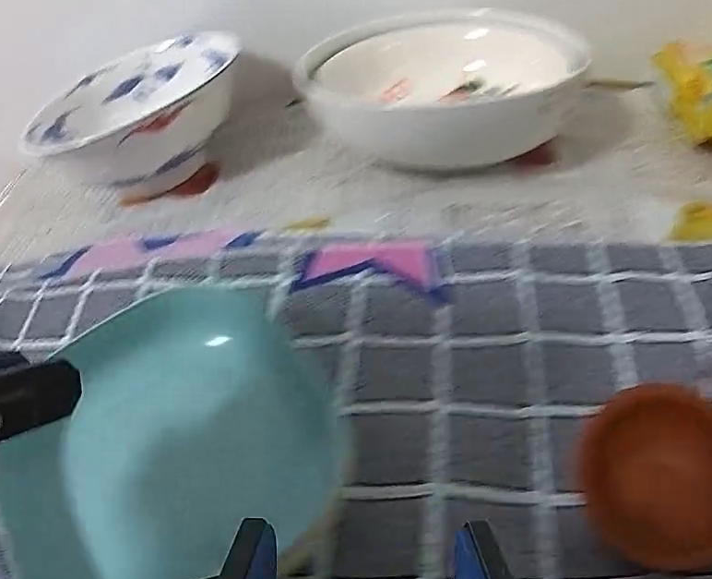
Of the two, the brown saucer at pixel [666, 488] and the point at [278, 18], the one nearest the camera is the brown saucer at pixel [666, 488].
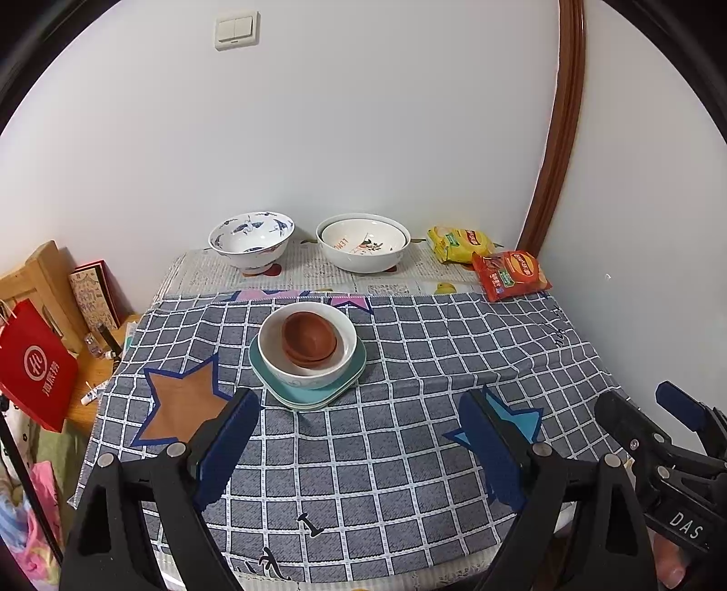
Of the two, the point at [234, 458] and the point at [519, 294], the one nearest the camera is the point at [234, 458].
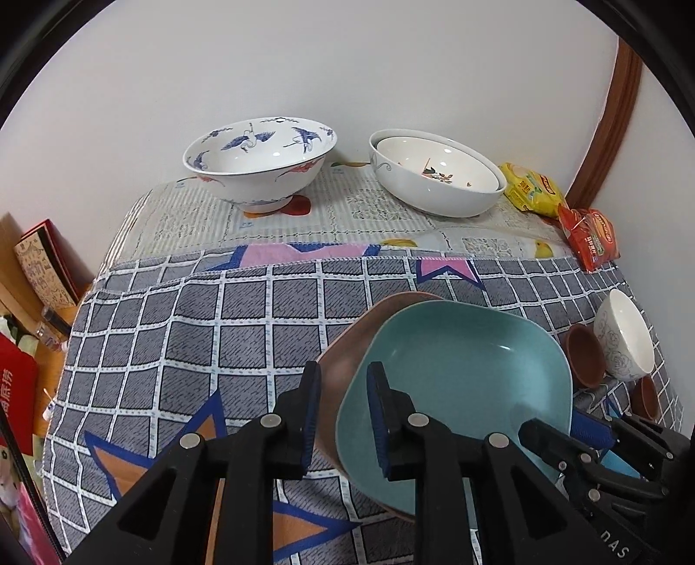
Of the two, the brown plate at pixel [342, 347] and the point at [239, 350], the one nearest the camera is the brown plate at pixel [342, 347].
